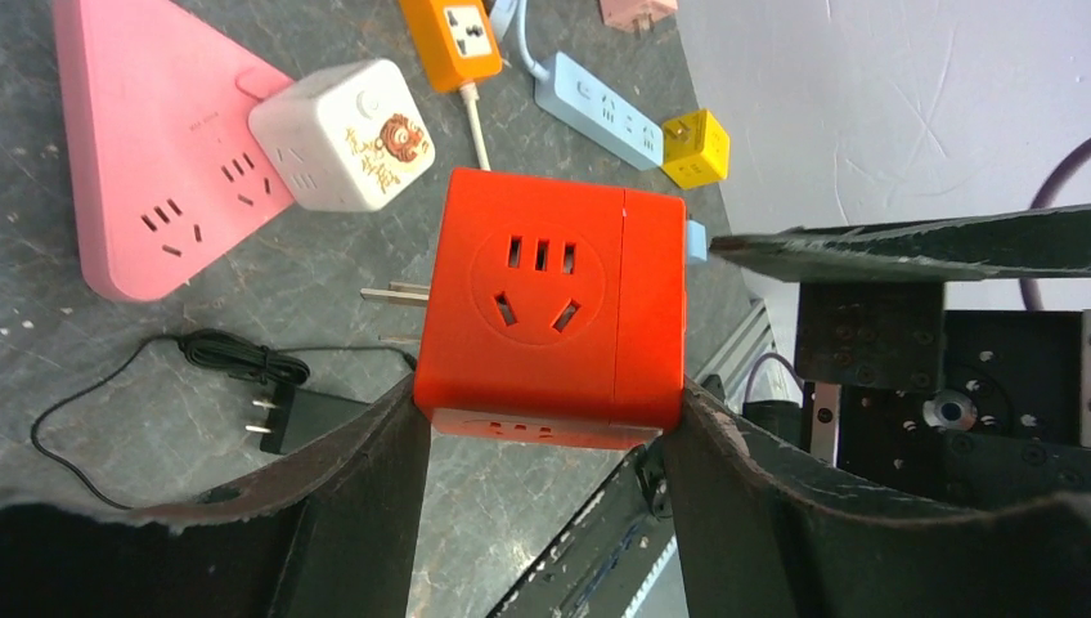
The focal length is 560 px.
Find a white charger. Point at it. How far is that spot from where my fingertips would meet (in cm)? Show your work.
Where the fingertips would meet: pixel (547, 380), depth ≈ 14.9 cm
White charger: pixel (339, 131), depth ≈ 24.3 cm
Ahead = object depth - fingertip depth = 24.3 - 14.9 = 9.4 cm
Right of the fingertips ≈ -9.3 cm
Down from the fingertips ≈ -9.7 cm
Straight-line distance = √(ahead² + right² + down²) = √(9.4² + (-9.3)² + (-9.7)²) = 16.4 cm
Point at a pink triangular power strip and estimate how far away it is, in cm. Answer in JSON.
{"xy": [179, 187], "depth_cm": 24.5}
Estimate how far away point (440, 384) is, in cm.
11.7
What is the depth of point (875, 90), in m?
0.641
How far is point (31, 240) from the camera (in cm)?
23.3
